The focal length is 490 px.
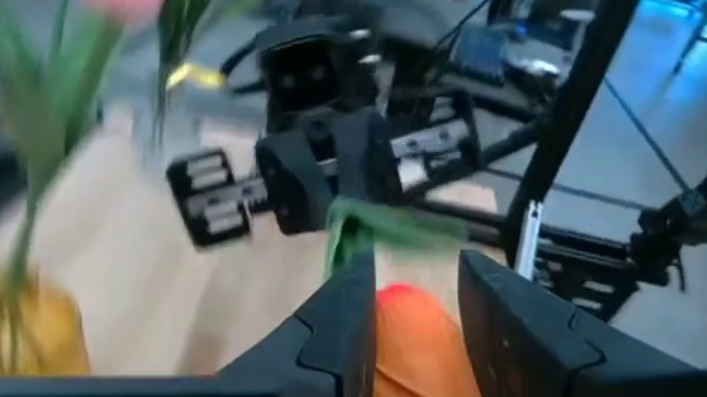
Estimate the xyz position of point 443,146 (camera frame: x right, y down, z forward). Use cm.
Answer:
(5.4, -3.1, 29.1)

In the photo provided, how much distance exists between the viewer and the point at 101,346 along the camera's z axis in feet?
1.222

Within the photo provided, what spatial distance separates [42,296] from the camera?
28.3cm

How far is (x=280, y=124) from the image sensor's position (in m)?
0.288

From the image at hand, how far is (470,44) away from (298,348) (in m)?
1.429

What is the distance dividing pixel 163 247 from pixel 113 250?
4.2 cm

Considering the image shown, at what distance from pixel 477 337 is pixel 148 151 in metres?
0.558

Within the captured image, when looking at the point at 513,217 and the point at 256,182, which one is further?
the point at 513,217

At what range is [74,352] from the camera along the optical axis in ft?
0.973

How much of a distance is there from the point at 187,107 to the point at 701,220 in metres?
0.713

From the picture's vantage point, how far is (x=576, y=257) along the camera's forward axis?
2.647ft

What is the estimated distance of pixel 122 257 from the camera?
442 millimetres

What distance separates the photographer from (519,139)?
2.351ft

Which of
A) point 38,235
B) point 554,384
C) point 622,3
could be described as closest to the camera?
point 554,384

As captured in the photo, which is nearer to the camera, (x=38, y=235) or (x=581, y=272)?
(x=38, y=235)

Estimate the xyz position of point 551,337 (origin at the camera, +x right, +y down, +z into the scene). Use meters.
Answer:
(0.027, 0.019, 0.065)

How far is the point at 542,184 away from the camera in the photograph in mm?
737

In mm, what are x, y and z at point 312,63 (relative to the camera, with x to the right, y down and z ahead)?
(-24, -79, 284)

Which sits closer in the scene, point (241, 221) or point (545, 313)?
point (545, 313)

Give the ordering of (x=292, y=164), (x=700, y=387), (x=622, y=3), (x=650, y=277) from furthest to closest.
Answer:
(x=650, y=277) > (x=622, y=3) > (x=292, y=164) > (x=700, y=387)

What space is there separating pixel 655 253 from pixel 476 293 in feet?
2.673

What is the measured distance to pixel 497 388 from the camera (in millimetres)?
83

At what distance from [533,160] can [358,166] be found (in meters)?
0.550
